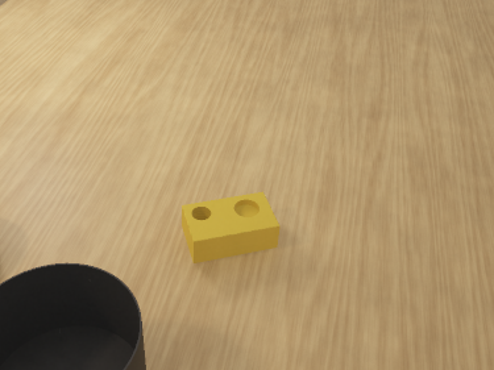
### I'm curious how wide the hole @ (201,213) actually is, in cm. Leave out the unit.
2.0

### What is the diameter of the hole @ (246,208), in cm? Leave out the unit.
2.6

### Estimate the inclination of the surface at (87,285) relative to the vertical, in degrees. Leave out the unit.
0

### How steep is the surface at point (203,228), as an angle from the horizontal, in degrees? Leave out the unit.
0

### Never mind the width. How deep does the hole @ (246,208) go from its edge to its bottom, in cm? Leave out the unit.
0.7

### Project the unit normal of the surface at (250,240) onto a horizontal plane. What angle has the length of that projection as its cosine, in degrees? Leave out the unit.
0

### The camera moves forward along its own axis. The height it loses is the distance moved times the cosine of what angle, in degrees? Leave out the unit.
49

